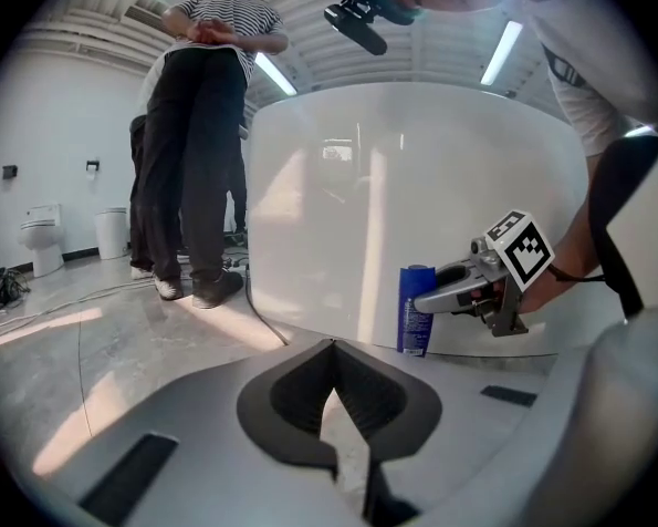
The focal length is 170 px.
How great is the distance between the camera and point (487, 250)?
0.173 meters

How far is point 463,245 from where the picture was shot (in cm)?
24.5

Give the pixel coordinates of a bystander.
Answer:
[196,142]

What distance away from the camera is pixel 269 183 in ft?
1.172

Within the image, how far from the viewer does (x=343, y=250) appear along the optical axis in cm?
32.7

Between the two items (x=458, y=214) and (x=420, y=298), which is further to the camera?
(x=458, y=214)

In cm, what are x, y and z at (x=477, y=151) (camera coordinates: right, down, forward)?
(26.5, -20.2, 20.0)

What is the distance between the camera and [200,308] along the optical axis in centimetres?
43.3

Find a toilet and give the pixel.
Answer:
(42, 231)

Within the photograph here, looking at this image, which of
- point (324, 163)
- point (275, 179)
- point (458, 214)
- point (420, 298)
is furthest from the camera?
point (275, 179)

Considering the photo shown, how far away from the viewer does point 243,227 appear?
6.148 ft

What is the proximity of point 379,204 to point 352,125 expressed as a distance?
171mm

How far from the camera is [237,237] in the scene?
156.9 centimetres

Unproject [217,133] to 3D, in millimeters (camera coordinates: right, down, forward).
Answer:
(-351, -399, 382)

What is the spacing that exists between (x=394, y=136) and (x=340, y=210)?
6.95 inches

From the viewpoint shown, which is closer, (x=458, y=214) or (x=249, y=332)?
(x=458, y=214)

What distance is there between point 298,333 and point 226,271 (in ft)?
1.194

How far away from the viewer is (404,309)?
8.58 inches

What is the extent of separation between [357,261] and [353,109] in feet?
1.031
